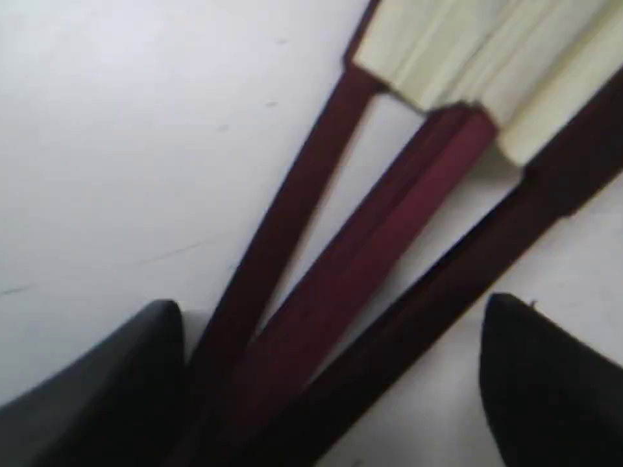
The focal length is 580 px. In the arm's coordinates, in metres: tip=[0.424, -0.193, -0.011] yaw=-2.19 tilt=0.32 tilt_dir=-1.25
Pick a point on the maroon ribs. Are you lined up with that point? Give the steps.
Maroon ribs: at (368, 247)
Going straight down, the gripper lands at: (321, 325)
Gap right in the picture ~ 0.011 m
Gap up in the picture ~ 0.018 m
Picture right, in the arm's axes = (cos(yaw), sin(yaw)) = (cos(-2.19), sin(-2.19)) = (-0.580, -0.814)
Picture up, in the arm's axes = (-sin(yaw), cos(yaw)) = (0.814, -0.580)
Move = gap right * picture right + gap up * picture up = 0.011 * (-0.580, -0.814) + 0.018 * (0.814, -0.580) = (0.008, -0.019) m
New position = tip + move = (0.424, -0.193) + (0.008, -0.019) = (0.432, -0.212) m
Length of the move = sqrt(0.008**2 + (-0.019)**2) = 0.021 m
Lined up (within 0.02 m)? 0.021 >= 0.02, so no
